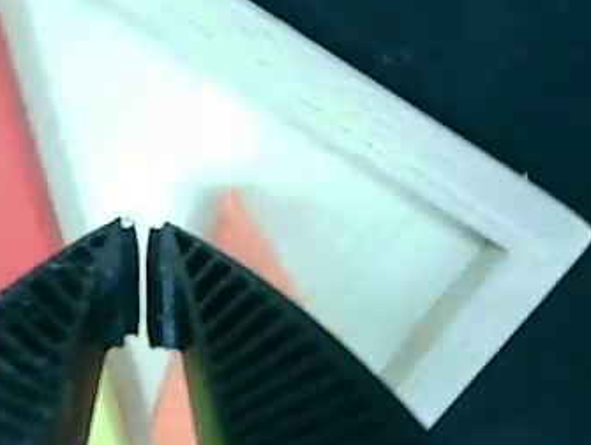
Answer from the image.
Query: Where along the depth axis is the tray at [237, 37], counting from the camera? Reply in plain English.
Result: The camera is separated from the tray at [237, 37] by 127 millimeters.
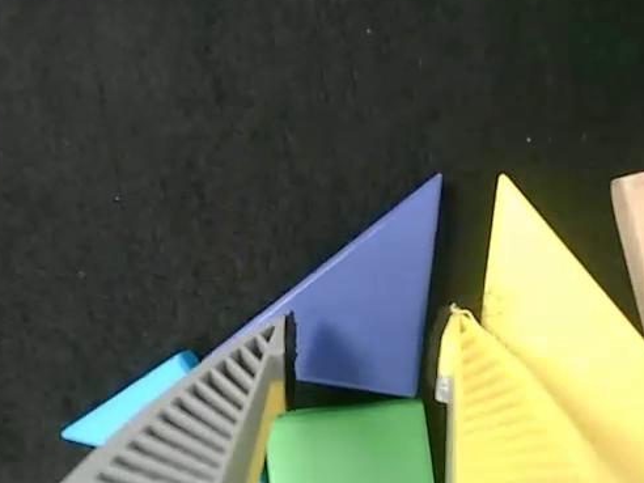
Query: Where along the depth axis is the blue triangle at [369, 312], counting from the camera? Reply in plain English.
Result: The camera is separated from the blue triangle at [369, 312] by 123 millimeters.
